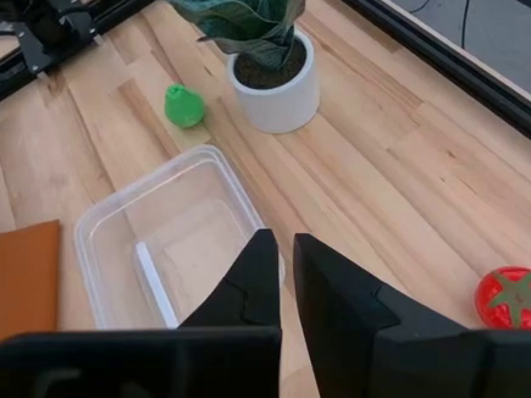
Which sideways move, left or right, gets the gripper away from the red tomato near (518, 298)? Left
Someone wants to drag the red tomato near (518, 298) to the potted plant. Do they drag it right or left in the picture? Left
In screen terms, is the red tomato near (518, 298) up or down from the potted plant? Down
Is advancing the gripper 3 inches enough to take its fingertips past the red tomato near (518, 298)? No
